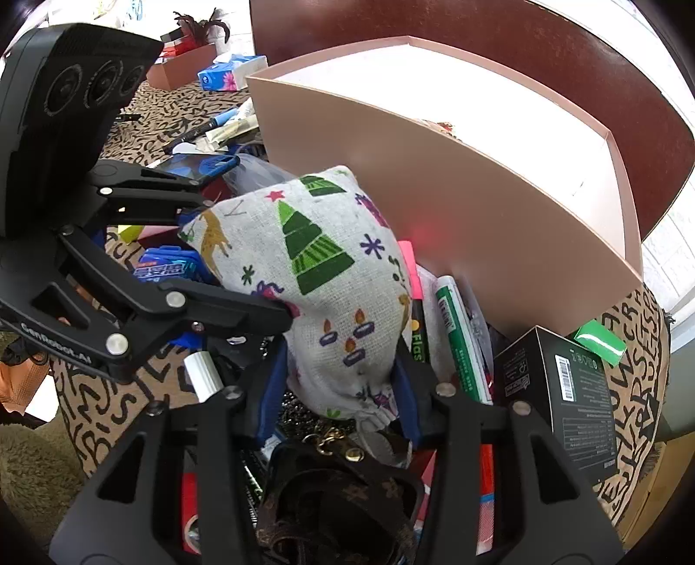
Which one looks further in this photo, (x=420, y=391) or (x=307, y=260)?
(x=307, y=260)

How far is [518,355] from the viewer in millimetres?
124

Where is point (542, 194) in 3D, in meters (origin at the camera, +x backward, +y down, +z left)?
(-0.086, -0.033, -0.087)

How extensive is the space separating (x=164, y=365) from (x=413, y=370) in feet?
0.57

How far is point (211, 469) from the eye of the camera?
4.2cm

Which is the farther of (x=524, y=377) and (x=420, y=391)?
(x=524, y=377)

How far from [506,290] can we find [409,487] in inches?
4.82

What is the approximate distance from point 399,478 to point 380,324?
61 mm

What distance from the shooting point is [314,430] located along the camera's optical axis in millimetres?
112

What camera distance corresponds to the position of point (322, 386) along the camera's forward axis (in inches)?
3.73

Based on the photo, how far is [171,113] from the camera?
16.14 inches

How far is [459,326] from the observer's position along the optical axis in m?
0.14

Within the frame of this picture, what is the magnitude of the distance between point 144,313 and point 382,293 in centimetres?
8.2

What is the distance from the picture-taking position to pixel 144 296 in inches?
2.77

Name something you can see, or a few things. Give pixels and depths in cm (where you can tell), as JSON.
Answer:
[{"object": "black carton", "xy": [560, 391]}, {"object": "green-white tube", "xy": [461, 343], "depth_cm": 13.6}, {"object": "brown patterned strap", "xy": [339, 491], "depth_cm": 7.6}, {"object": "pink box", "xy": [456, 204], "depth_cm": 12.6}, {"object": "pouch", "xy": [322, 270], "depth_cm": 9.5}]

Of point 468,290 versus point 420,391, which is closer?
point 420,391

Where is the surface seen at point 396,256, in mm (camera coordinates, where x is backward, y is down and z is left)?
(-107, -7, -23)

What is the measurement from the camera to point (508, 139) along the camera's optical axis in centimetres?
27.2
